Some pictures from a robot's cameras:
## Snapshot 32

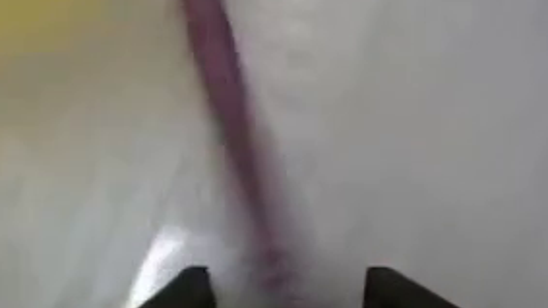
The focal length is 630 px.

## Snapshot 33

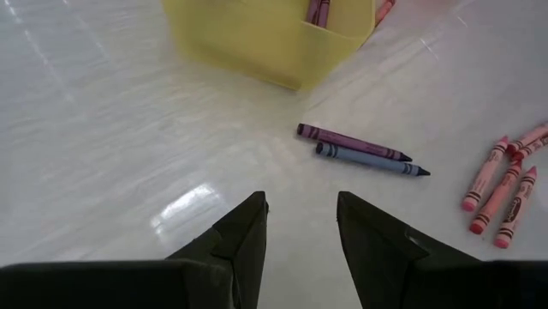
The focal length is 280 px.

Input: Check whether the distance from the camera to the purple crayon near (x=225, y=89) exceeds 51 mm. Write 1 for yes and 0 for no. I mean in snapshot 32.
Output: 1
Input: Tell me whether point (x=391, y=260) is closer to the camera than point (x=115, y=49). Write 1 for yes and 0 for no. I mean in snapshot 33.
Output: 1
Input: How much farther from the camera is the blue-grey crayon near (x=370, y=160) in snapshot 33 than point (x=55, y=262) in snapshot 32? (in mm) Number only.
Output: 88
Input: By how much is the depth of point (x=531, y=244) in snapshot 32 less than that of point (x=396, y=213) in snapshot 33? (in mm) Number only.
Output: 82
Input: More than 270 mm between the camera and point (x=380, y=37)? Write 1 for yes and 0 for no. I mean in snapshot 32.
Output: 0
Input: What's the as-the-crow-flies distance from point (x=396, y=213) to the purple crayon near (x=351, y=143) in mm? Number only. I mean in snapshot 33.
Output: 59
